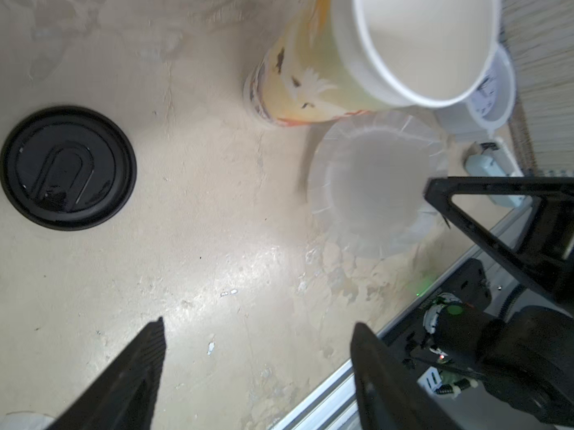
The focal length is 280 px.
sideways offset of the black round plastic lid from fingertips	left 5.3 in
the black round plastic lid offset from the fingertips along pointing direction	4.7 in
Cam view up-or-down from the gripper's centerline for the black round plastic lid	up
